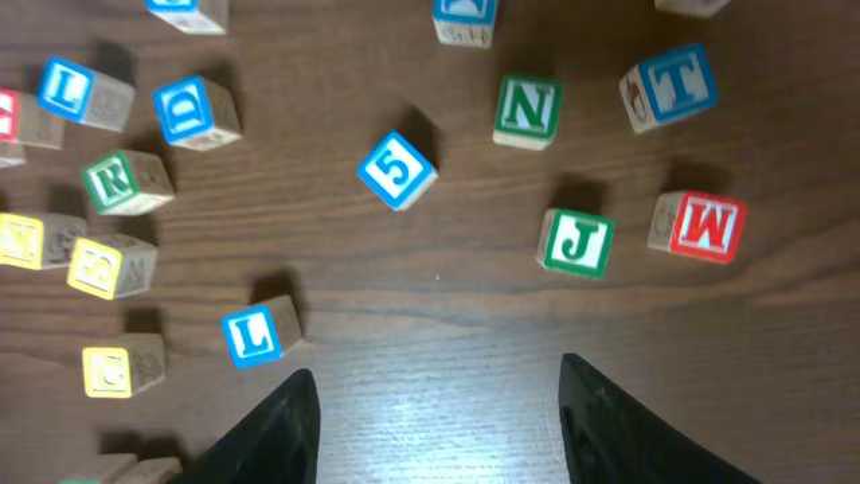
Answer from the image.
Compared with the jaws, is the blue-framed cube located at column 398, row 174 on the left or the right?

Left

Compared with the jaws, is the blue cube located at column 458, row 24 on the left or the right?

Right

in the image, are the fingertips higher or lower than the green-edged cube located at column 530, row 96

Lower

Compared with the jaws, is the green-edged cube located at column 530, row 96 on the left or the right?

Right

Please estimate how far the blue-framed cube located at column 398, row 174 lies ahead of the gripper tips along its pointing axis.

Around 14.7 cm

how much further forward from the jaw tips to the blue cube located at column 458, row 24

Around 17.2 cm

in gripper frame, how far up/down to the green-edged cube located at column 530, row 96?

Up 4.7 cm

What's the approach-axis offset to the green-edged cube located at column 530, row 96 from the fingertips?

Around 15.3 cm

